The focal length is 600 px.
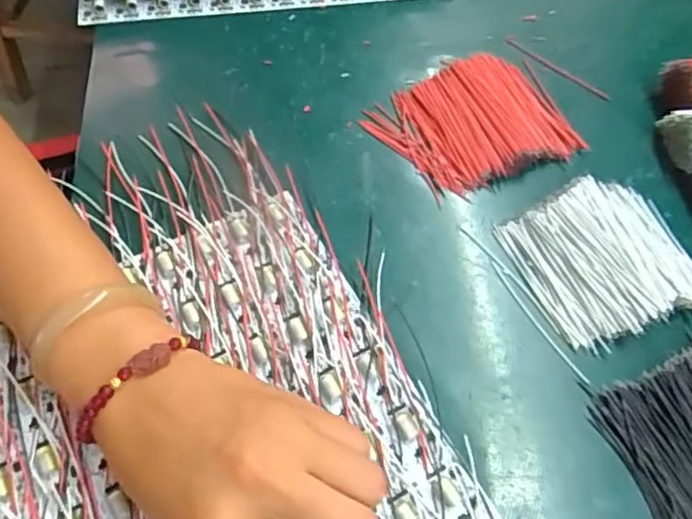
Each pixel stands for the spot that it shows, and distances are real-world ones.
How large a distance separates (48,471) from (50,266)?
97 mm

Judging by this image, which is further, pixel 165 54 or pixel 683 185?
pixel 165 54

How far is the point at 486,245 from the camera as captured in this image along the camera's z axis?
1.177 feet

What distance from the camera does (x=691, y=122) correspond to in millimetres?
375

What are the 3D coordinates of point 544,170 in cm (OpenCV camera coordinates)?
(12.6, -5.6, 38.7)

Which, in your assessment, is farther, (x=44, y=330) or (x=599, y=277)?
(x=599, y=277)

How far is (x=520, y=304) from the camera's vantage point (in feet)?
1.119

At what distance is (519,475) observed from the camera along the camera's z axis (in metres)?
0.297

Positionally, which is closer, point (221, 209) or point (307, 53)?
point (221, 209)

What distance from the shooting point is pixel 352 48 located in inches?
16.87

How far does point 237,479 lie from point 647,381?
0.218 metres

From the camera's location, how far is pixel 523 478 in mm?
296

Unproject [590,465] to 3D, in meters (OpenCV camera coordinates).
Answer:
(0.121, 0.102, 0.301)

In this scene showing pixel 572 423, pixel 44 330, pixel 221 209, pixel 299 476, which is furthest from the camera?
pixel 221 209

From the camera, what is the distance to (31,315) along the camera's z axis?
26.8cm

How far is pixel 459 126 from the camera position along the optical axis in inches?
15.34

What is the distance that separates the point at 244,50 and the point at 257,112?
0.178ft

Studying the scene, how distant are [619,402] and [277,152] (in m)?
0.241

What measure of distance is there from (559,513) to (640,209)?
0.185m

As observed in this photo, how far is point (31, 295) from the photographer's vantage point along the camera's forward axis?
26.9 cm

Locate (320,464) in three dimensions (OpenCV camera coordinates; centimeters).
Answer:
(-1.0, 7.8, 22.9)

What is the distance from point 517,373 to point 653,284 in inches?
3.50

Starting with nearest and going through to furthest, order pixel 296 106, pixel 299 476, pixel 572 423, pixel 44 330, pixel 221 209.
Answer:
pixel 299 476 → pixel 44 330 → pixel 572 423 → pixel 221 209 → pixel 296 106
